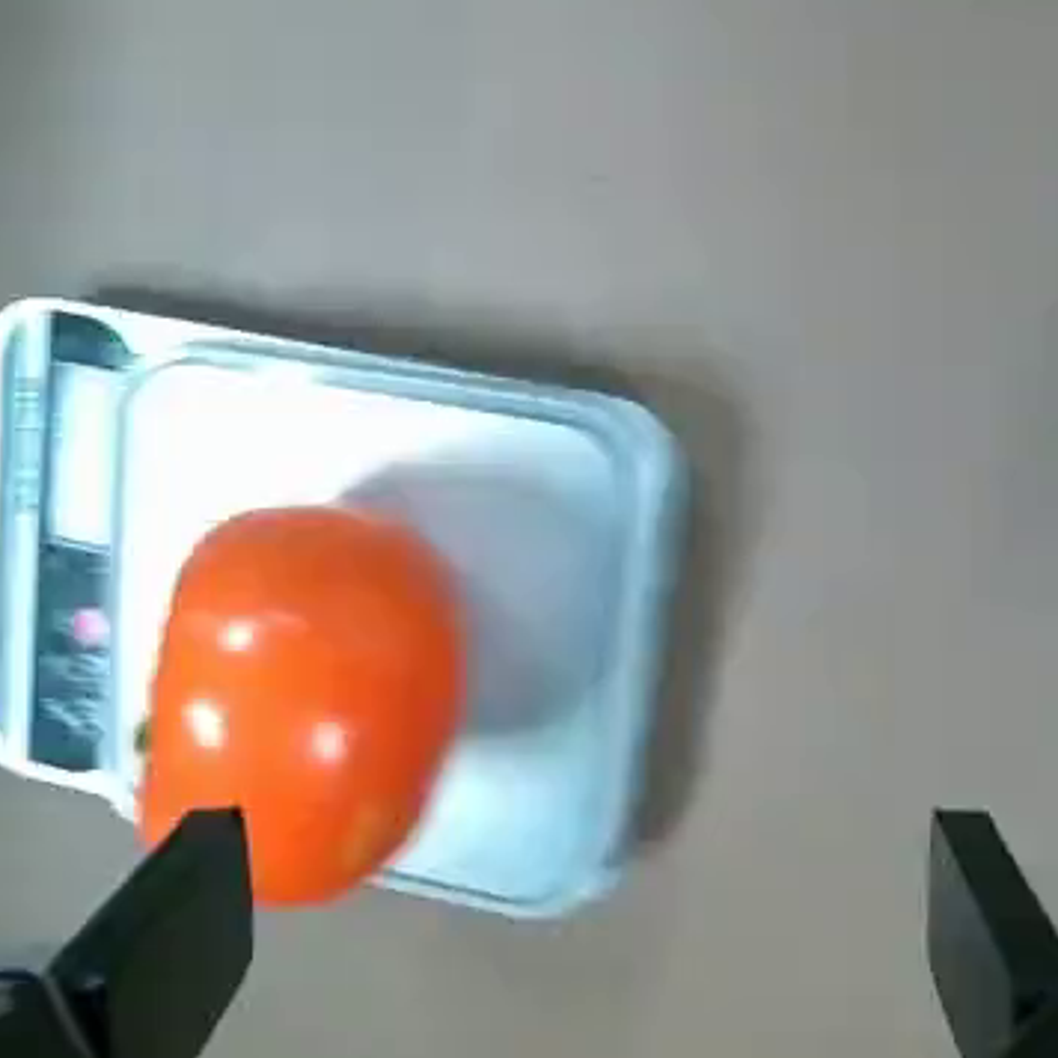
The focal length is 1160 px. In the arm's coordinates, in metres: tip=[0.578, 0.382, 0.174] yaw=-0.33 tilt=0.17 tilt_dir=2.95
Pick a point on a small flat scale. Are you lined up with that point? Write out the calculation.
Small flat scale: pixel (524, 818)
Spot straight below the gripper: (732, 531)
Error right in the image ≈ -0.052 m
Error up in the image ≈ -0.073 m
Image right, in the arm's axes = (cos(yaw), sin(yaw)) = (cos(-0.33), sin(-0.33)) = (0.946, -0.324)
Image up, in the arm's axes = (-sin(yaw), cos(yaw)) = (0.324, 0.946)
Move = error right * image right + error up * image up = -0.052 * (0.946, -0.324) + (-0.073) * (0.324, 0.946) = (-0.073, -0.052) m
Target = tip + move = (0.578, 0.382) + (-0.073, -0.052) = (0.505, 0.330) m
Length of the move = sqrt((-0.073)^2 + (-0.052)^2) = 0.090 m
Lined up (within 0.02 m)? 0.090 >= 0.02, so no
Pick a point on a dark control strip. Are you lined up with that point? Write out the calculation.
Dark control strip: pixel (75, 539)
Spot straight below the gripper: (732, 531)
Error right in the image ≈ -0.185 m
Error up in the image ≈ -0.002 m
Image right, in the arm's axes = (cos(yaw), sin(yaw)) = (cos(-0.33), sin(-0.33)) = (0.946, -0.324)
Image up, in the arm's axes = (-sin(yaw), cos(yaw)) = (0.324, 0.946)
Move = error right * image right + error up * image up = -0.185 * (0.946, -0.324) + (-0.002) * (0.324, 0.946) = (-0.176, 0.058) m
Target = tip + move = (0.578, 0.382) + (-0.176, 0.058) = (0.402, 0.440) m
Length of the move = sqrt((-0.176)^2 + 0.058^2) = 0.185 m
Lined up (within 0.02 m)? 0.185 >= 0.02, so no
